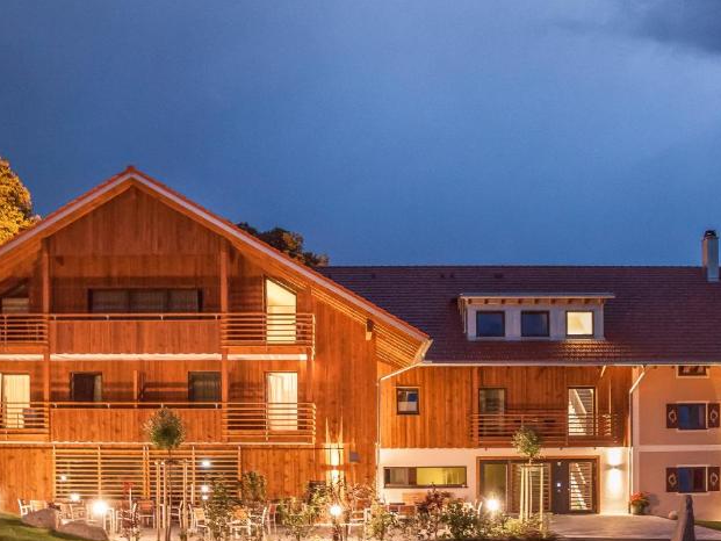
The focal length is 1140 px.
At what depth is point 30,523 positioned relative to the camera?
980 inches

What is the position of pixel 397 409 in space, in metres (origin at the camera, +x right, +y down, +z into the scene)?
(1.15, 4.30, 35.29)

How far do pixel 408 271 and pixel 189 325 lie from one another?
11270 mm

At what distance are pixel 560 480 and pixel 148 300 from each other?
13782 mm

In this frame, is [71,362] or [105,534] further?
[71,362]

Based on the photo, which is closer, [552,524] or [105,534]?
[105,534]

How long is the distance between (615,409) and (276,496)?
1157 centimetres

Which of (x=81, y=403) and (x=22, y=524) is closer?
(x=22, y=524)

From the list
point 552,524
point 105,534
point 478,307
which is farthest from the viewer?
point 478,307

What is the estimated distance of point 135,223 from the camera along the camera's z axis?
101 ft

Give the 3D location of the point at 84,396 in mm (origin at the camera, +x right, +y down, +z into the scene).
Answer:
(-7859, 3584, 32501)

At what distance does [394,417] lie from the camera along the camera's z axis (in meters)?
35.2

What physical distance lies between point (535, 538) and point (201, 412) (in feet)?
33.0

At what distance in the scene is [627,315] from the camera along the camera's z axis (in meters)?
37.5

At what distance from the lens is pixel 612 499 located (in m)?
35.3

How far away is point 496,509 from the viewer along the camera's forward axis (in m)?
26.0

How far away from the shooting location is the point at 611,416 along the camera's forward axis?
35478mm

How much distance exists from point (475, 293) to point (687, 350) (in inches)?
270

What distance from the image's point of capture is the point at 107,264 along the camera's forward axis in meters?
32.5

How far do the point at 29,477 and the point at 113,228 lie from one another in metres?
7.17

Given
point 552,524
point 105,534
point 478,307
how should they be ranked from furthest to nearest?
1. point 478,307
2. point 552,524
3. point 105,534

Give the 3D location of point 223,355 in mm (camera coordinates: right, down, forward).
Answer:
(-3691, 2301, 30751)

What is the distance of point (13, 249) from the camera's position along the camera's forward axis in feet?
100
